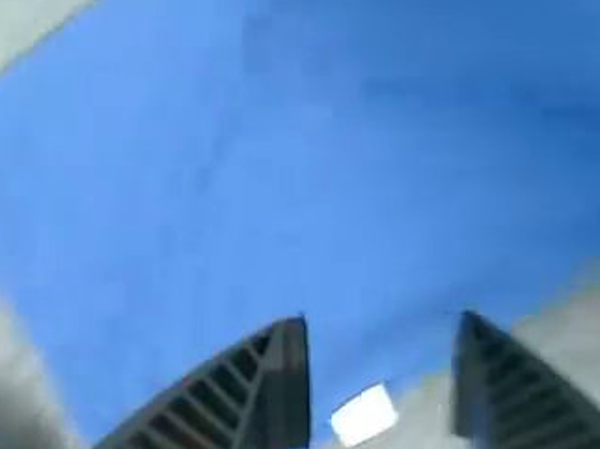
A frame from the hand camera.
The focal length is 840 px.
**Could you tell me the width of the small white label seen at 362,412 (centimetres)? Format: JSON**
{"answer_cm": 1.3}

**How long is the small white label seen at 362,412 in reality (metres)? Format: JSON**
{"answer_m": 0.021}

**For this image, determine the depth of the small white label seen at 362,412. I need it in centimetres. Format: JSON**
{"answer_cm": 25.2}

